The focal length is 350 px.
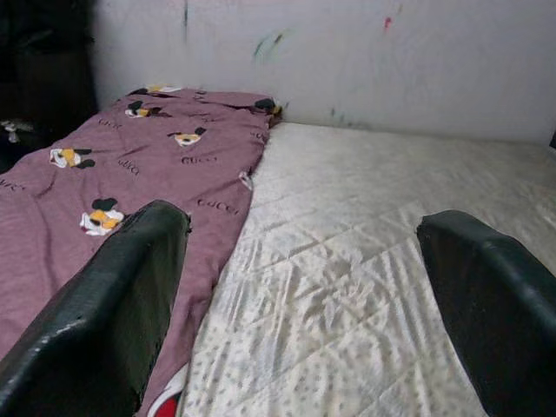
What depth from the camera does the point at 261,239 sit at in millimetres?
736

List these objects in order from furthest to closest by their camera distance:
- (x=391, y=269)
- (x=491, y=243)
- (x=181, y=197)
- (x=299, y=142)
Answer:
(x=299, y=142) > (x=181, y=197) > (x=391, y=269) > (x=491, y=243)

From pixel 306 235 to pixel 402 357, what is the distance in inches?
12.31

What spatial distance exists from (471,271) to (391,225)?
0.771 m

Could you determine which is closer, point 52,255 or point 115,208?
point 52,255

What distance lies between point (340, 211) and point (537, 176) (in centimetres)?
72.7

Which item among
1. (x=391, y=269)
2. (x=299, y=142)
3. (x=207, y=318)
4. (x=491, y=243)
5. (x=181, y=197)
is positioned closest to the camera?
(x=491, y=243)

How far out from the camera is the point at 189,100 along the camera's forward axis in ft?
4.325

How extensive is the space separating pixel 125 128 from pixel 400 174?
87.5cm

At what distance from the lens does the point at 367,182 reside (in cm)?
99.7

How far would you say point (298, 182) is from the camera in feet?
3.175

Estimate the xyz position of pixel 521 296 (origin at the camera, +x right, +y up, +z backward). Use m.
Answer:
(0.043, -0.016, -0.063)

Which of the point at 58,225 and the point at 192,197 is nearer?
the point at 58,225

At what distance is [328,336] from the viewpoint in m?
0.540

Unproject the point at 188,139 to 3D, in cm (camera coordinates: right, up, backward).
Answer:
(-27.3, 20.2, -110.1)

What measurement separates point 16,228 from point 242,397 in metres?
0.555

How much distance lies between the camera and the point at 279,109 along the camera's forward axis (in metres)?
1.350

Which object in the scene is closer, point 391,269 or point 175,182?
point 391,269

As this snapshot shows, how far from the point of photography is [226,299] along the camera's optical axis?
58.9 cm

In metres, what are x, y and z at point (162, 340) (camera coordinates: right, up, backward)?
(-0.027, -0.032, -0.084)

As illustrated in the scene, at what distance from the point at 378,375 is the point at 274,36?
117.4 cm

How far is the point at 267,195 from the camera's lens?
0.895 m

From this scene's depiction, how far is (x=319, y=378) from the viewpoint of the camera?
18.87 inches
